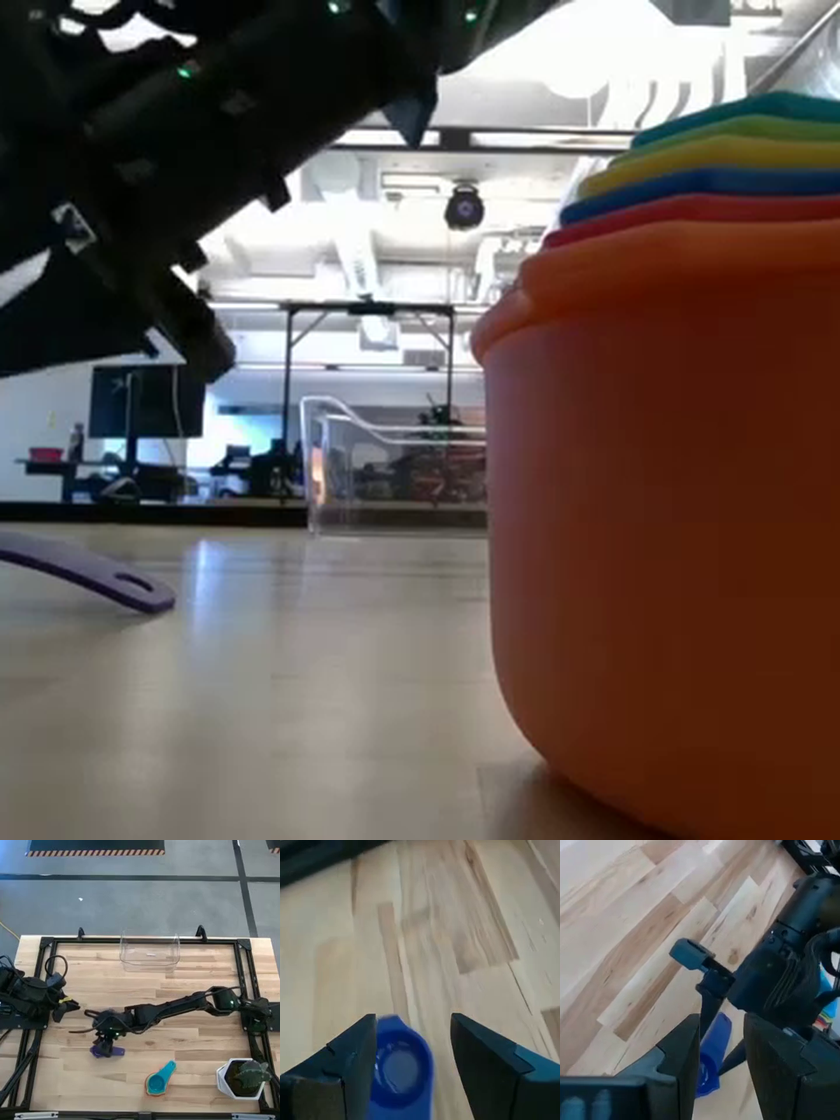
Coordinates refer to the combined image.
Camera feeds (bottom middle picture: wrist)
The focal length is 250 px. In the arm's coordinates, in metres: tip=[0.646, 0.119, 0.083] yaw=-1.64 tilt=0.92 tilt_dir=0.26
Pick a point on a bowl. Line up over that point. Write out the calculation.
Bowl: at (400, 1072)
Where the gripper would land: (450, 1057)
Gap right in the image ≈ -0.035 m
Gap up in the image ≈ -0.008 m
Image right, in the arm's axes = (cos(yaw), sin(yaw)) = (cos(-1.64), sin(-1.64)) = (-0.069, -0.998)
Image up, in the arm's axes = (-sin(yaw), cos(yaw)) = (0.998, -0.069)
Move = gap right · image right + gap up · image up = -0.035 · (-0.069, -0.998) + (-0.008) · (0.998, -0.069) = (-0.006, 0.035) m
Target = tip + move = (0.646, 0.119) + (-0.006, 0.035) = (0.640, 0.154) m
Distance to move = √((-0.006)² + 0.035²) = 0.036 m
Lined up before moving (within 0.02 m)? 0.036 ≥ 0.02, so no
